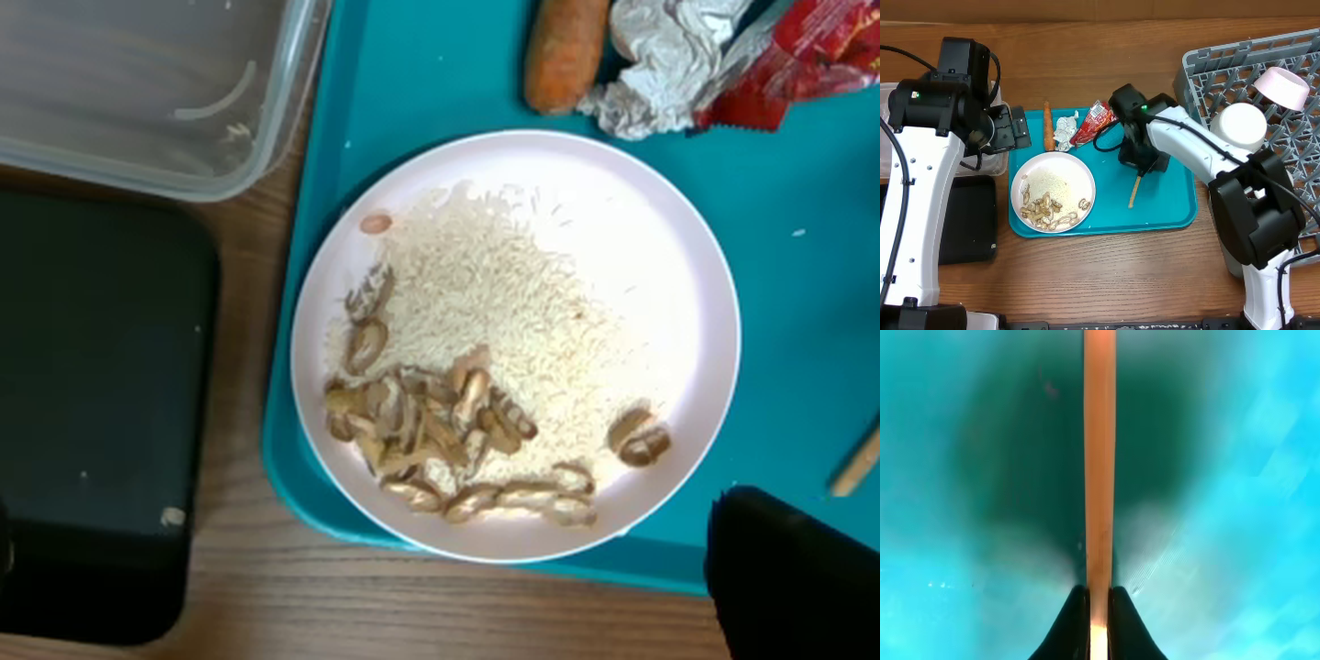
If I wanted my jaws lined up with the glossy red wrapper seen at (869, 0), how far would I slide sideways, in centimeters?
right by 19.2 centimetres

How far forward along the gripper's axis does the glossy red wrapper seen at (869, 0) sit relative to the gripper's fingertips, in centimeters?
~21.8 centimetres

